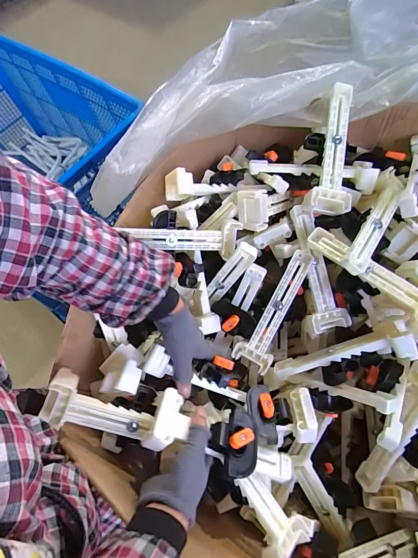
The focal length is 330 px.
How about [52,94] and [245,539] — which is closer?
[245,539]

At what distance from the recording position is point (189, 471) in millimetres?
363

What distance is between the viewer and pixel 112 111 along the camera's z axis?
1143mm

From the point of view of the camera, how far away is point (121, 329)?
504 millimetres

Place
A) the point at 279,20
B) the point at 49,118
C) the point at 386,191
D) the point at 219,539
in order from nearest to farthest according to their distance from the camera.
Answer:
1. the point at 219,539
2. the point at 386,191
3. the point at 279,20
4. the point at 49,118

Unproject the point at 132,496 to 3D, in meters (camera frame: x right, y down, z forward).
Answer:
(-0.091, 0.257, 0.396)

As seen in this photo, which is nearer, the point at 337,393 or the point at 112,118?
the point at 337,393

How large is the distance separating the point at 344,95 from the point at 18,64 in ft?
4.483

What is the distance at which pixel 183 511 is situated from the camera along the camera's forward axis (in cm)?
33.6

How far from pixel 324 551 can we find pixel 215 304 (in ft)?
1.247

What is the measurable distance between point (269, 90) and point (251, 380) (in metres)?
0.472

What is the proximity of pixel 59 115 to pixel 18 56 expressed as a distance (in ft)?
0.803

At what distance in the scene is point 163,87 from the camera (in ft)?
1.917

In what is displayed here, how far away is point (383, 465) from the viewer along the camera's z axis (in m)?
0.482

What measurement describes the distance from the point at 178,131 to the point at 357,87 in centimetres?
30.2

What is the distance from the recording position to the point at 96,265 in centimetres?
35.2

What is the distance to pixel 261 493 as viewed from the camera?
42.2 cm

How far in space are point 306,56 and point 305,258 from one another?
0.616 metres

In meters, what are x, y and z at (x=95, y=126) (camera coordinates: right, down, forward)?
(-0.445, -0.597, 1.312)

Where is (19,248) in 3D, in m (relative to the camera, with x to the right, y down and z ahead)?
(-0.149, -0.024, 0.263)

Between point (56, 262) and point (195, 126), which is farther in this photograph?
point (195, 126)

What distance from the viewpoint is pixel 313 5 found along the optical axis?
2.489 ft

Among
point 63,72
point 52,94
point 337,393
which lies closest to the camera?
point 337,393
